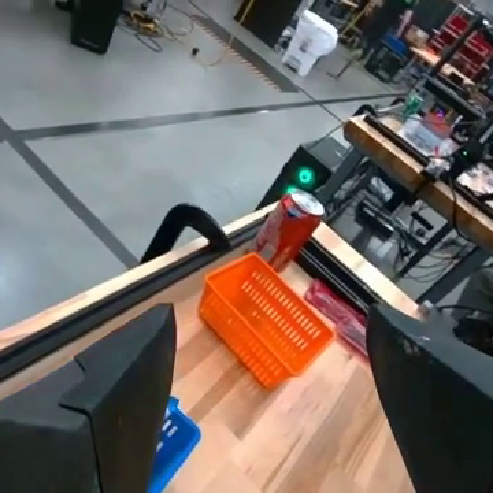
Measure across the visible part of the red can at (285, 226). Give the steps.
Real span ≈ 6.4 cm
Edge pixels: (269, 215), (306, 241)
Span in pixels = √((306 - 269)² + (241 - 215)²) = 45 px
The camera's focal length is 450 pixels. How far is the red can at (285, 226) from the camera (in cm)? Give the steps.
Depth = focal length · real span / span in pixels = 450 · 6.4 / 45 = 64.0 cm
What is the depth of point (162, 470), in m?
0.34
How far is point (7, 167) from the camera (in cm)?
184.8
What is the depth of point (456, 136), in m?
1.91
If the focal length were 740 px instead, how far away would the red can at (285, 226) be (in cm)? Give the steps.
Depth = focal length · real span / span in pixels = 740 · 6.4 / 45 = 105.2 cm
